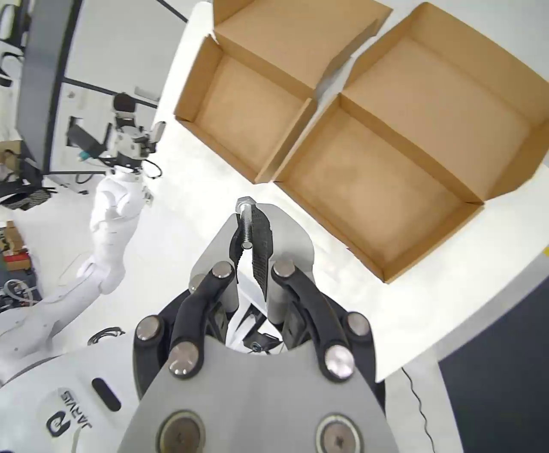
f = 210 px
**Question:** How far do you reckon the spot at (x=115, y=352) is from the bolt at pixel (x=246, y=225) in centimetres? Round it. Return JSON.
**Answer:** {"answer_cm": 48}

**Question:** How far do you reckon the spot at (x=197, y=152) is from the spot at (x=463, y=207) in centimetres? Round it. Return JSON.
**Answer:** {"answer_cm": 65}

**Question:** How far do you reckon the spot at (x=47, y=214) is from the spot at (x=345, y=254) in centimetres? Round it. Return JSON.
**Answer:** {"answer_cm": 368}

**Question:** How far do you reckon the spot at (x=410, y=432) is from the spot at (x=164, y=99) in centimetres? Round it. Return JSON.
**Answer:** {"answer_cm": 227}

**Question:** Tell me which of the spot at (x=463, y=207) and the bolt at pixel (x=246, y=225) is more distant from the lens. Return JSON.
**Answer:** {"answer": "spot at (x=463, y=207)"}

